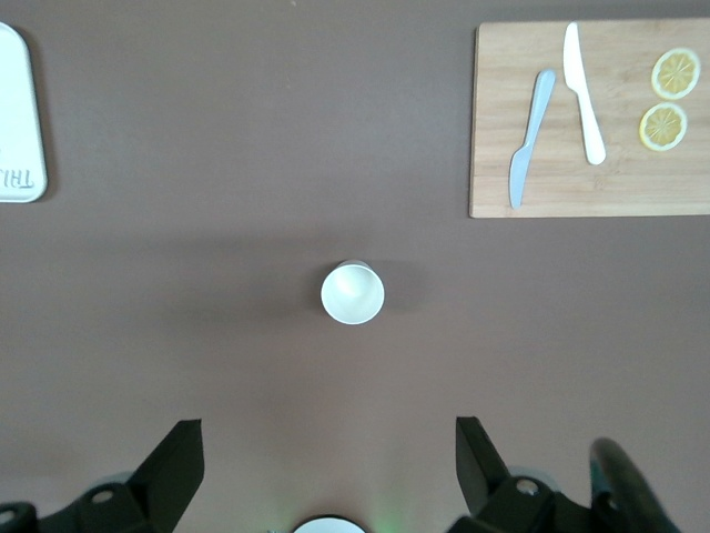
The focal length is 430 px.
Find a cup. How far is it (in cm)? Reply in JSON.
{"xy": [351, 291], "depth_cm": 58.6}
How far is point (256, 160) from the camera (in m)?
0.569
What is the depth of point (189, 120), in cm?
55.8
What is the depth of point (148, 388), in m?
0.642
